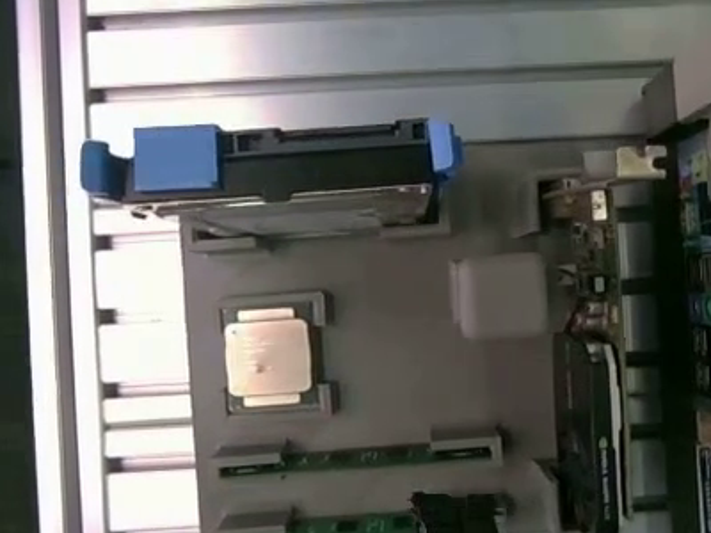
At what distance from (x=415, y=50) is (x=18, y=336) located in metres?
1.104

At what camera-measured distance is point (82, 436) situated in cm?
39.0

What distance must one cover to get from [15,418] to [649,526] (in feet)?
3.847

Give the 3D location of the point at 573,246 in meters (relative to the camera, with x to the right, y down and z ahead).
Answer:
(0.107, -0.010, 0.336)

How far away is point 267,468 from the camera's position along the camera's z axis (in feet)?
1.162

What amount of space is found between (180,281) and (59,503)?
0.446 ft

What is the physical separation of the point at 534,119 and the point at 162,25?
0.211 m

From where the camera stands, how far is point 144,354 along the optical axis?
15.30 inches

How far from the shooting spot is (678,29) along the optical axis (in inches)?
14.65

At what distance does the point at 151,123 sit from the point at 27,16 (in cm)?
9.0

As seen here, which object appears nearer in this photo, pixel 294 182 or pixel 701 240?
pixel 294 182

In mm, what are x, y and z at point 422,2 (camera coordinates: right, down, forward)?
(37, -146, 384)

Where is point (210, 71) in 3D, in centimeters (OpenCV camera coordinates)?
(-7.8, -10.6, 39.0)

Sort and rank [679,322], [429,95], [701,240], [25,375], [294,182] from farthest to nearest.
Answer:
1. [25,375]
2. [429,95]
3. [679,322]
4. [701,240]
5. [294,182]

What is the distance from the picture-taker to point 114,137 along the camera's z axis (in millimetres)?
392

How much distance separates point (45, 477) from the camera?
0.392 m

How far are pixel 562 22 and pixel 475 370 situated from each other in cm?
19.8

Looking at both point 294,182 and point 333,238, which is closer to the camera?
point 294,182

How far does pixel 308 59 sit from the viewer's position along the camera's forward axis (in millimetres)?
387

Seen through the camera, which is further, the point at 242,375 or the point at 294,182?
the point at 242,375

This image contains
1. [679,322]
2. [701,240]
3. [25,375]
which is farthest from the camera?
[25,375]

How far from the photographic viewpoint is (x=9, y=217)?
1.277 meters

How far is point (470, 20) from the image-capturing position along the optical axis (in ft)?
1.253
